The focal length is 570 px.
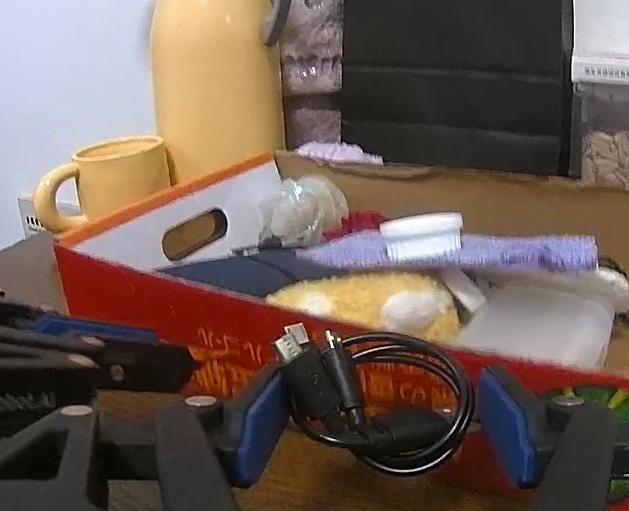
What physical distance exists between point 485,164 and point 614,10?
24.6 cm

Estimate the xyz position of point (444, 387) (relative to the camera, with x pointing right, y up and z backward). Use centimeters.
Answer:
(4.3, -4.5, -18.5)

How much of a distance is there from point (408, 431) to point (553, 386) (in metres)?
0.066

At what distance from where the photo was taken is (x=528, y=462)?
0.087m

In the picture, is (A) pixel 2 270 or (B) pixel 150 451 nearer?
(B) pixel 150 451

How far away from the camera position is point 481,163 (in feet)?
1.907

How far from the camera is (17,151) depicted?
1.238 metres

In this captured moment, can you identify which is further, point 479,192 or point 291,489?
point 479,192

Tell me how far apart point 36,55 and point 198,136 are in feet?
2.605

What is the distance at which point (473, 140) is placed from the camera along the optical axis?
1.899ft

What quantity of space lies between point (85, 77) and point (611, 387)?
1096 millimetres

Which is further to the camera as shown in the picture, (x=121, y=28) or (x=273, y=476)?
(x=121, y=28)

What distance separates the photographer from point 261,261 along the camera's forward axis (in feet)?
1.113

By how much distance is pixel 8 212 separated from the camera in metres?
1.355

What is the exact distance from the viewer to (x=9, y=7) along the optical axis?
1093mm

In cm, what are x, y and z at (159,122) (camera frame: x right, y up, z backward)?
(-16.4, 13.6, -57.2)

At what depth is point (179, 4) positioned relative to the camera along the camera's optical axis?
520 mm
